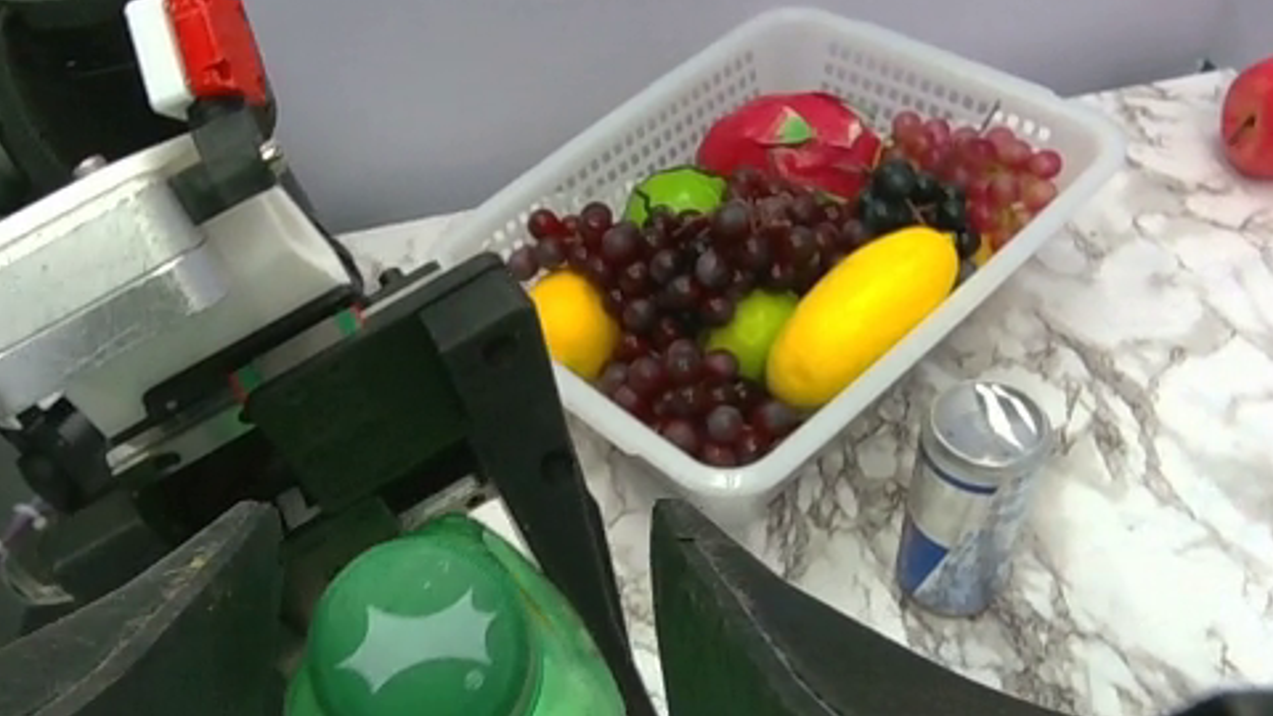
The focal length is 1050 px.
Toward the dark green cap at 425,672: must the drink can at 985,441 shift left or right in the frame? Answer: left
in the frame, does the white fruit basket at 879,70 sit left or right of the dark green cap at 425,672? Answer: right
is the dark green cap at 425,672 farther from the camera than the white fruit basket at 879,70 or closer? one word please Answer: closer
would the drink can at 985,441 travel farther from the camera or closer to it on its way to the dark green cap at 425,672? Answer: closer
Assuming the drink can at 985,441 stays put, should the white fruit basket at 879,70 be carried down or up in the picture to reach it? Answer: down
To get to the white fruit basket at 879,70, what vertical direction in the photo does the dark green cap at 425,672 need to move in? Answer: up
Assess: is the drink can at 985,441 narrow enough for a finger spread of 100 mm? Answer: Yep
